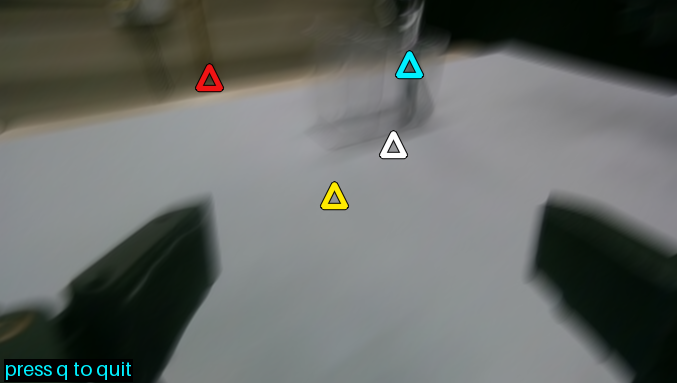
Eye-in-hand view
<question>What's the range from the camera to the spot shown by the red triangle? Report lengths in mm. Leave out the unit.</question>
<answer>1465</answer>
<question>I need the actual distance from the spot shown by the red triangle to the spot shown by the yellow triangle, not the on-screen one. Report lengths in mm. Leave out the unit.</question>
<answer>1396</answer>
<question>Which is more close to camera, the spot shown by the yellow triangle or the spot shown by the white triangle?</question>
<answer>spot shown by the yellow triangle</answer>
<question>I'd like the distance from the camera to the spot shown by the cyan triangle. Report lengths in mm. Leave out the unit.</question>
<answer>332</answer>
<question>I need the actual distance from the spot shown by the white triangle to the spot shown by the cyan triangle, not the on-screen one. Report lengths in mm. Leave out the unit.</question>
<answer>77</answer>
